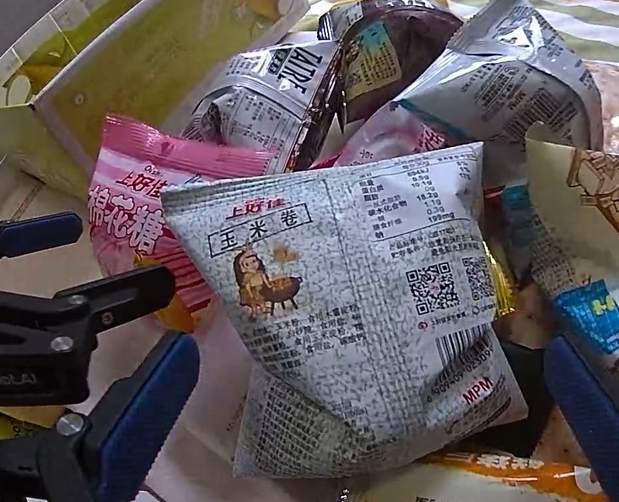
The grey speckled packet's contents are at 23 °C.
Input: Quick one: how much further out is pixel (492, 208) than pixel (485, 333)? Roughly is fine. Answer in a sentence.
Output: Relative to the camera, pixel (492, 208) is deeper than pixel (485, 333) by 6 centimetres.
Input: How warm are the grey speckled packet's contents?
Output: The grey speckled packet's contents are at 23 °C.
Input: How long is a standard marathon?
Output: A standard marathon is about 42.2 kilometres long.
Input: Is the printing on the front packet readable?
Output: Its larger printing is readable, but the small text is hard to make out.
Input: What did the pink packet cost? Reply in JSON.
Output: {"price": null, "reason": "can't tell from the photo"}
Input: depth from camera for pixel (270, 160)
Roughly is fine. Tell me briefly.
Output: The image puts pixel (270, 160) at a depth of 19 centimetres.
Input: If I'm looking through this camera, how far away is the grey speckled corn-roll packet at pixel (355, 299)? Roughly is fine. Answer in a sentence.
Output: The distance between the lens and the grey speckled corn-roll packet at pixel (355, 299) is 12 centimetres.
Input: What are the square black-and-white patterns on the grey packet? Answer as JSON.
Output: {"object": "QR codes"}
